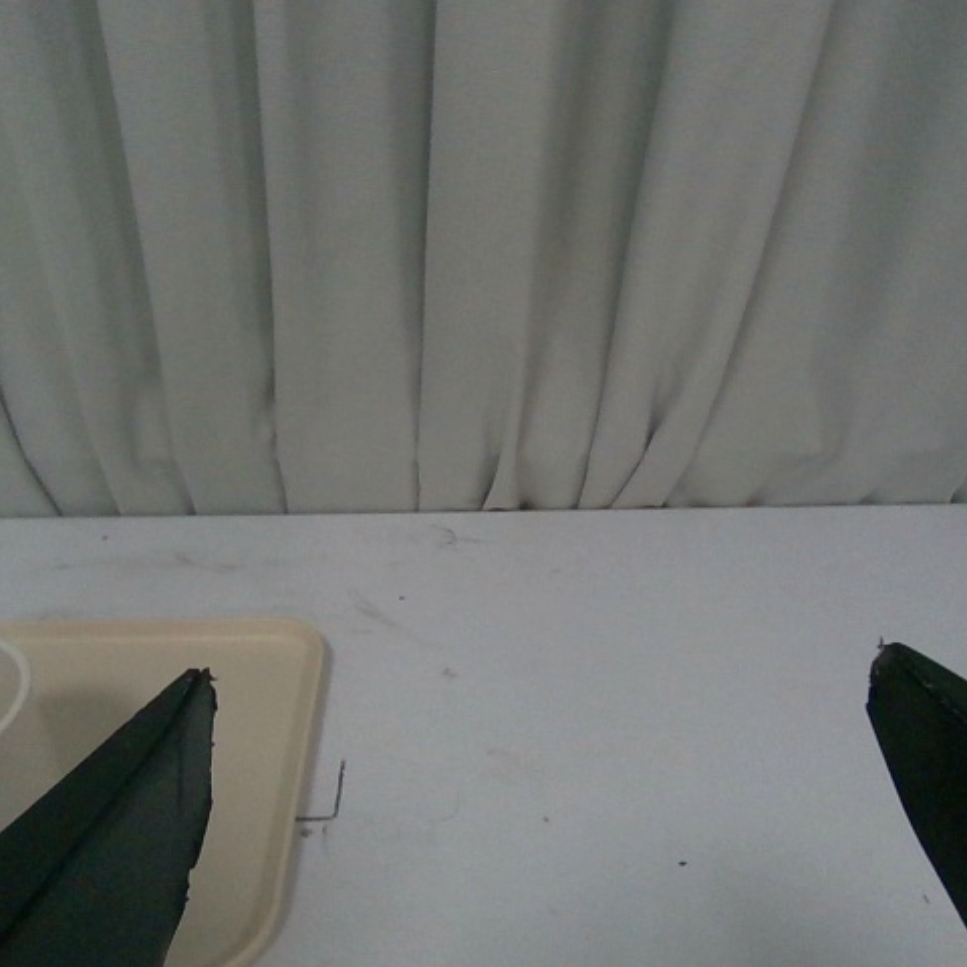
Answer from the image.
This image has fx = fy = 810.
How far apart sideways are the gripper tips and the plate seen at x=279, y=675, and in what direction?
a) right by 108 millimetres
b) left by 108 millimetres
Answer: b
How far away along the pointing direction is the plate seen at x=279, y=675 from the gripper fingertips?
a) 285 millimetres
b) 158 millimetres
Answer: a
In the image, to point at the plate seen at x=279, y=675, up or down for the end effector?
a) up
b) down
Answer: b
